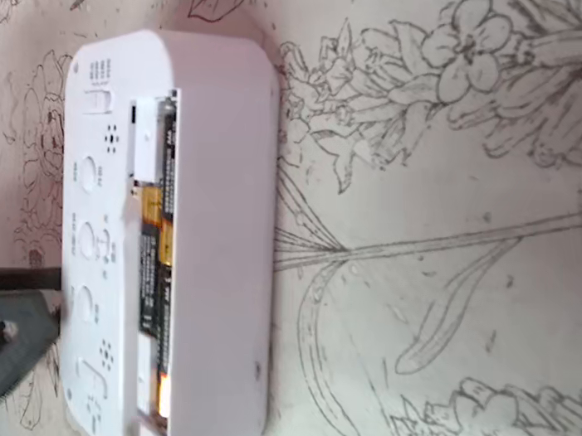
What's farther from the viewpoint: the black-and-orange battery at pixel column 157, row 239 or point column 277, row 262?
point column 277, row 262
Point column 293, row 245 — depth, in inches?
7.6 in
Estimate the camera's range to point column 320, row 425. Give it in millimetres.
190 mm
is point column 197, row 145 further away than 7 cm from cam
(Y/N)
Y
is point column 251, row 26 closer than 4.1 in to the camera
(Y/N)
N
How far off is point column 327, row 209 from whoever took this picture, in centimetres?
18.3 cm
